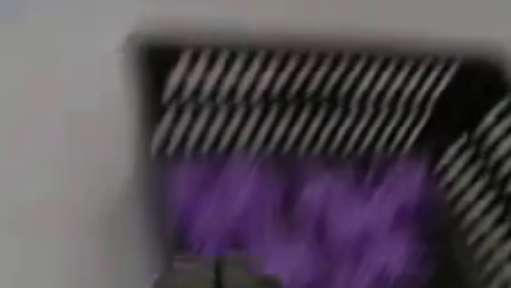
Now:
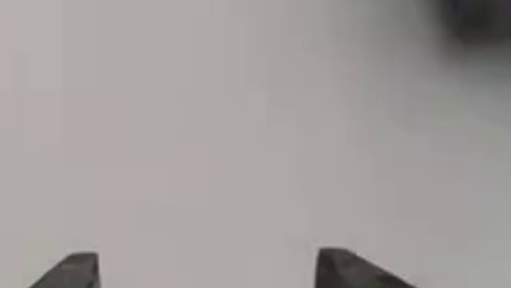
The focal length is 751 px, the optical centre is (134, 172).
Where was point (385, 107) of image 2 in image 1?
out of view
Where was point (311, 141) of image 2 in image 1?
out of view
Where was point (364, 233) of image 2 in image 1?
out of view
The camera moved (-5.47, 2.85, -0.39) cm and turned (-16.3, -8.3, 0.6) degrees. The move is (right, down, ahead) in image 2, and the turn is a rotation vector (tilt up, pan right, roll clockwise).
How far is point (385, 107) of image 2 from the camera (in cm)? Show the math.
Same point in image 1: out of view, so can't triangulate
Depth by eye ~ 24.6 cm
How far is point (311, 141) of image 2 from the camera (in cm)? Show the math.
Same point in image 1: out of view, so can't triangulate
Depth by eye ~ 24.0 cm
